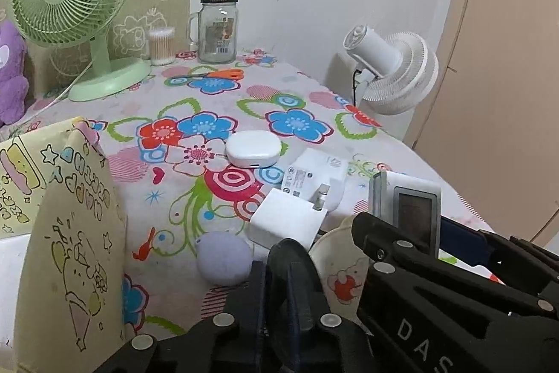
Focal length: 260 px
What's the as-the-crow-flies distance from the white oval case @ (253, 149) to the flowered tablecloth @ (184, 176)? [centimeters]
Around 7.0 cm.
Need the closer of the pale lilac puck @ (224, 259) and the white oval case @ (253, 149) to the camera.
The nearer one is the pale lilac puck.
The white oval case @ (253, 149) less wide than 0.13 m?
yep
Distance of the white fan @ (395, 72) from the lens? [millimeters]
The camera is 612 mm from the white fan @ (395, 72).
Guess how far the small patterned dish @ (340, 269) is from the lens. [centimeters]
It's 16.4 cm away.
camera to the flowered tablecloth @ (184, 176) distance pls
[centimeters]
Approximately 23.4 cm.
